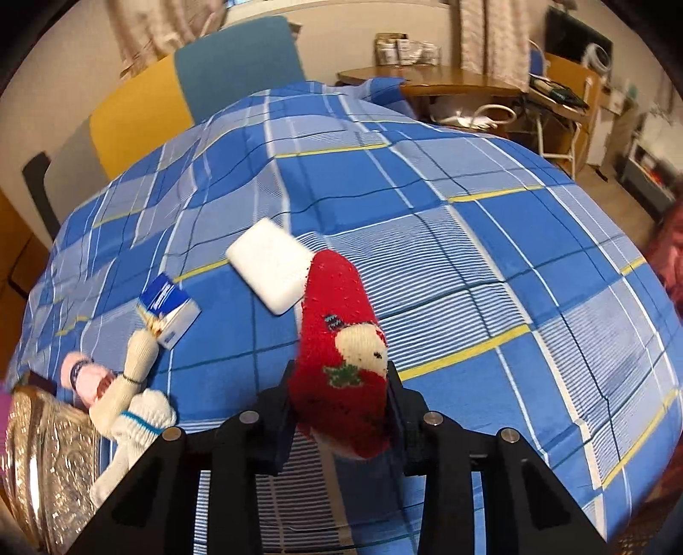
Estimate the camera's range to point (274, 134). I need it in cm. No need to be exact. Spell it out.
Thirty-four centimetres
Estimate the camera's range to point (268, 145). I need it in cm. No need to be exact. Spell it out.
Thirty-three centimetres
Estimate the camera's range to point (274, 518). I need it in cm. No need to be exact. Spell it out.
Twelve centimetres
